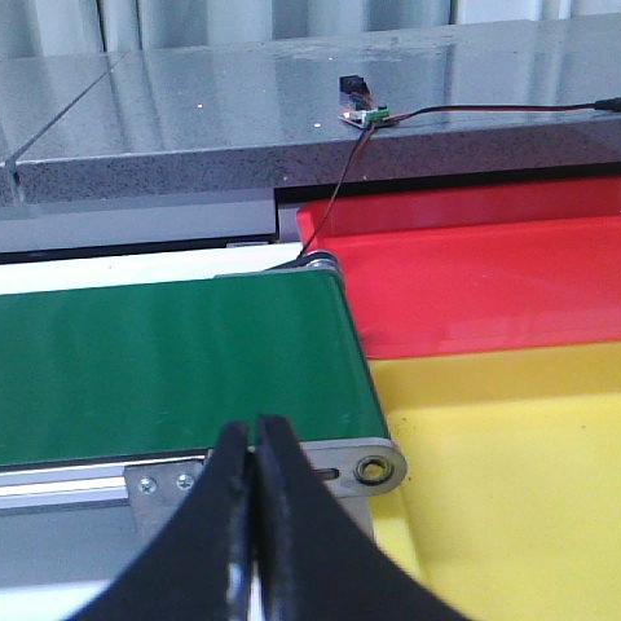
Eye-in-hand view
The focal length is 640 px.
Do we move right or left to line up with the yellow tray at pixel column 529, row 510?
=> right
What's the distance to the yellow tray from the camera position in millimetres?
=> 305 mm
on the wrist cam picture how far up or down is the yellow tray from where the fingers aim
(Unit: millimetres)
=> down 132 mm
